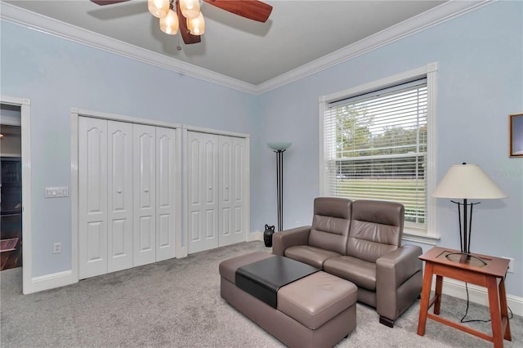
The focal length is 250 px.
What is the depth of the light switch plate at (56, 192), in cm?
285.4
